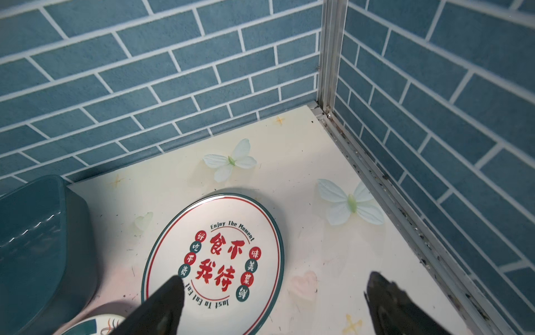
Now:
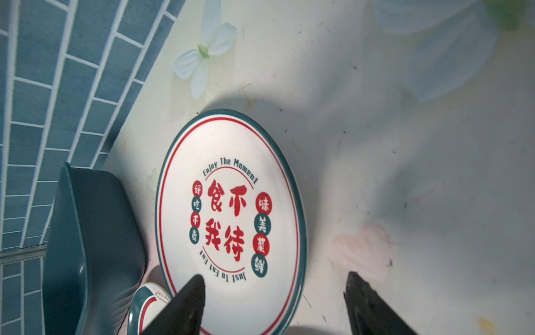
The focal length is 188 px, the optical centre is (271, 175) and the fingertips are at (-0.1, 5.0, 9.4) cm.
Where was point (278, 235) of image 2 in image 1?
[261, 273]
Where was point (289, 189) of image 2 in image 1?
[278, 247]
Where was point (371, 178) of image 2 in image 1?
[312, 250]
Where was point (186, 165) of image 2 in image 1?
[196, 218]
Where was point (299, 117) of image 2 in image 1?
[283, 214]
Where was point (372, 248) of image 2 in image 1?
[309, 283]
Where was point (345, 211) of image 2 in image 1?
[299, 264]
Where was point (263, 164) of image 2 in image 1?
[261, 231]
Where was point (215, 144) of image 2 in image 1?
[229, 211]
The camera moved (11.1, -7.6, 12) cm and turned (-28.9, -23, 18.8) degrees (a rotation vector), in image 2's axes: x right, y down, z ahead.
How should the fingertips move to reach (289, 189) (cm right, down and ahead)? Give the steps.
In image 1: (278, 247)
Lens distortion: small
Without the rotation = (278, 247) rotated by (28.9, 23, -18.8) degrees = (366, 132)
Parallax in x = 366 - 289 = 77 px
Pixels from centre = 366 - 271 = 95 px
Depth = (focal length * move right - pixels from centre * move ahead) / parallax = (188 * 11.1 - 95 * 12) / 77 = (2086.8 - 1140) / 77 = 946.8 / 77 = 12.3 cm
Right of the camera = (x - centre x) * depth / focal length = (289 - 271) * 12.3 / 188 = 1.2 cm
Down from the camera = (y - centre y) * depth / focal length = (189 - 175) * 12.3 / 188 = 0.9 cm
From the fingertips = (right, down, depth) - fingertips = (1.2, 0.9, 12.3) - (-0.1, 5.0, 9.4) = (1.3, -4.1, 2.9) cm
Is that point where the fingertips would close? no
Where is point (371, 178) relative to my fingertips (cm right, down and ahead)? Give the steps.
In image 1: (312, 250)
Lens distortion: small, but non-square pixels can throw off triangulation
Estimated depth ≈ 12.2 cm
Right of the camera = (x - centre x) * depth / focal length = (371 - 271) * 12.2 / 188 = 6.5 cm
Down from the camera = (y - centre y) * depth / focal length = (178 - 175) * 12.2 / 188 = 0.2 cm
From the fingertips = (right, down, depth) - fingertips = (6.5, 0.2, 12.2) - (-0.1, 5.0, 9.4) = (6.6, -4.8, 2.8) cm
Is that point where the fingertips would close? no
